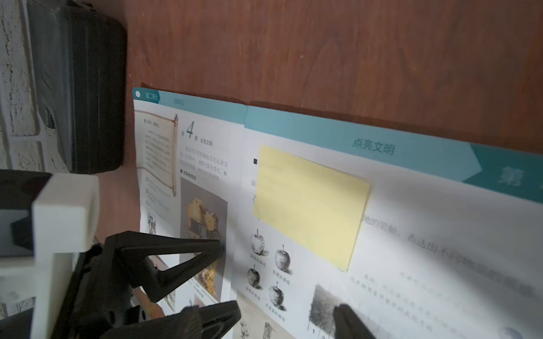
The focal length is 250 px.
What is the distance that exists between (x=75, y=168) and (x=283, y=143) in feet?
1.011

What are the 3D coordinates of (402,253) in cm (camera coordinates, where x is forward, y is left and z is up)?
(11.9, -6.4, -3.9)

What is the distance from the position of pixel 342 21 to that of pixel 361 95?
1.47 inches

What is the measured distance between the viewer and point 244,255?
0.643 feet

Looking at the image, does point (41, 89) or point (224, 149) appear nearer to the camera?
point (224, 149)

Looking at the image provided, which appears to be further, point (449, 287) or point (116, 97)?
point (116, 97)

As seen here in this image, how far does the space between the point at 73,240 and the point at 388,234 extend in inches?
6.21

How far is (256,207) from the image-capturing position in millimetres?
180

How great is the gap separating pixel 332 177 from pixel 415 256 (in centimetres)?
5.4

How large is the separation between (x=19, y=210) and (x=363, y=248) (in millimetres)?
168

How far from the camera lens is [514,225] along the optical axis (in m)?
0.093

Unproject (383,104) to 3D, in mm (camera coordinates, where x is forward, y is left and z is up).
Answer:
(120, -54, 29)

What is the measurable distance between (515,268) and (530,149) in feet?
0.140

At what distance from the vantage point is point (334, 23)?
0.437ft

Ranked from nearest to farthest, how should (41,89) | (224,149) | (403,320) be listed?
(403,320) → (224,149) → (41,89)

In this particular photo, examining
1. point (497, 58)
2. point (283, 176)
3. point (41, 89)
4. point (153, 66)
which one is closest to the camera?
point (497, 58)

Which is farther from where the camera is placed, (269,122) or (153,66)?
(153,66)

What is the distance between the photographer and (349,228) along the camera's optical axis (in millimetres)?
135

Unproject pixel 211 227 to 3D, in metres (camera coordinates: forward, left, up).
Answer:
(0.222, 0.054, -0.049)

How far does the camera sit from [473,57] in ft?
0.322

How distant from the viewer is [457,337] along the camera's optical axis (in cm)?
10.8

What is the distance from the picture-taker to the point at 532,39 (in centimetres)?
8.8

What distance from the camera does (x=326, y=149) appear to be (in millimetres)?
140
